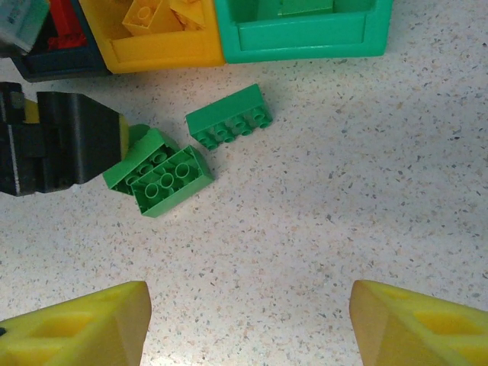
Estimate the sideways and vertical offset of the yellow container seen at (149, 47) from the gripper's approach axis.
left: 3.4 inches and up: 2.6 inches
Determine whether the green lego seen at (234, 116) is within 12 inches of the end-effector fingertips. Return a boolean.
true
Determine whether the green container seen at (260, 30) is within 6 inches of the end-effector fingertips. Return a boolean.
false
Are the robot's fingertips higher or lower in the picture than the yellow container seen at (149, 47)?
lower
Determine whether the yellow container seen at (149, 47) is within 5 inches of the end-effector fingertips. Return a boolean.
false
